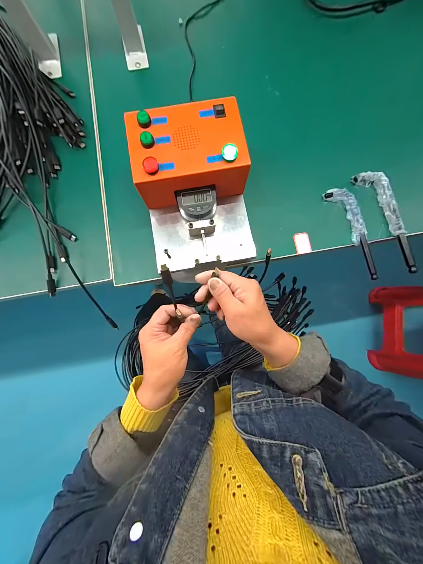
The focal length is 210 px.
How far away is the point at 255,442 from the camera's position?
0.570ft

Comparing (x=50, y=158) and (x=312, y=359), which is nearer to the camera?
(x=312, y=359)

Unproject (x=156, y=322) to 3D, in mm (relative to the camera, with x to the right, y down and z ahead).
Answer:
(-69, 50, 260)

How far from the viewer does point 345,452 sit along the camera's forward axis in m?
0.17

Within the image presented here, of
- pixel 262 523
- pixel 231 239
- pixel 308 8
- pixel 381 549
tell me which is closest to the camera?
pixel 381 549

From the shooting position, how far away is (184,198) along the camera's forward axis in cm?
29.5

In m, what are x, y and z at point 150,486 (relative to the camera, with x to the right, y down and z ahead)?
(-0.047, 0.157, 0.160)

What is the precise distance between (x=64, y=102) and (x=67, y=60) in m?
0.11

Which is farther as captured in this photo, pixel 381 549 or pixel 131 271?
pixel 131 271

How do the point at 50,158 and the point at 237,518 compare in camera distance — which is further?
the point at 50,158

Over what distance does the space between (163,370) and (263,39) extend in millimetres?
636

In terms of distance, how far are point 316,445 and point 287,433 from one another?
0.02 m

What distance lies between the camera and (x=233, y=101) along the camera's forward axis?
0.925ft

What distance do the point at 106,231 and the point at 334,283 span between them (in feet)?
4.34

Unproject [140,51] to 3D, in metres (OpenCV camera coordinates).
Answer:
(-0.135, -0.438, 0.396)

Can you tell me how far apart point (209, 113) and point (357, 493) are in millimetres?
403

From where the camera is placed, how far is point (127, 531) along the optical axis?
0.459ft

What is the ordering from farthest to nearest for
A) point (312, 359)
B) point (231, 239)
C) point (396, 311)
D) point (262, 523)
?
1. point (396, 311)
2. point (231, 239)
3. point (312, 359)
4. point (262, 523)

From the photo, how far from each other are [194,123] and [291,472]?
1.242ft

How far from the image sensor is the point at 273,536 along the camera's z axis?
0.14 meters

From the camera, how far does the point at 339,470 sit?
0.16 m

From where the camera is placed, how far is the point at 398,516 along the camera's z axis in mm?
130

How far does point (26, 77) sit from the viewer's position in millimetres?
355
